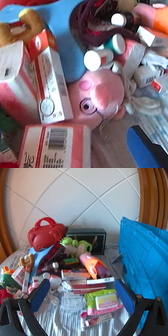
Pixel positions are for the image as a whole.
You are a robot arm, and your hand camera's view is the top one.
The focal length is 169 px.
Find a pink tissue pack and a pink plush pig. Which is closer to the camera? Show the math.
Pink tissue pack: pixel (53, 167), depth ≈ 16.9 cm
Pink plush pig: pixel (98, 95), depth ≈ 21.2 cm
Depths: 16.9 < 21.2
Closer: pink tissue pack
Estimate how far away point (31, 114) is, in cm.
23.6
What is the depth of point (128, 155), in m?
0.21
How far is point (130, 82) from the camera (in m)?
0.28
